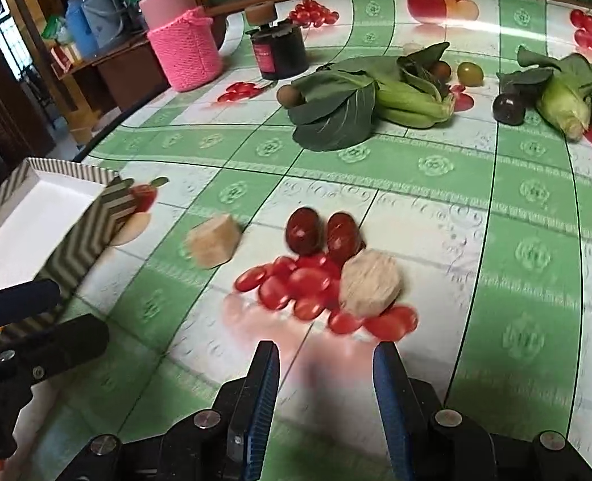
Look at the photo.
Depth estimate for the point at x=28, y=239, please. Answer in a sentence.
Answer:
The camera is separated from the point at x=28, y=239 by 0.279 m.
Give me the range from the camera to the point at x=437, y=357. Answer in a sentence.
Answer:
The point at x=437, y=357 lies at roughly 0.133 m from the camera.
What is the depth value of the point at x=400, y=394? Answer in a sentence.
Answer:
The point at x=400, y=394 has a depth from the camera of 0.084 m.
Please estimate how far the point at x=400, y=394 lies from the point at x=562, y=225. Answer in a sentence.
Answer:
The actual distance between the point at x=400, y=394 and the point at x=562, y=225 is close to 0.152 m.
Estimate the distance from the camera to the point at x=562, y=225. Answer in a sentence.
Answer:
From the look of it, the point at x=562, y=225 is 0.157 m from the camera.
Please tell me the depth of the point at x=462, y=230 as seen from the camera. Answer in a sentence.
Answer:
The distance from the camera to the point at x=462, y=230 is 0.173 m.
What's the z-distance of the point at x=583, y=210 from the camera? Answer in a sentence.
Answer:
The point at x=583, y=210 sits 0.159 m from the camera.
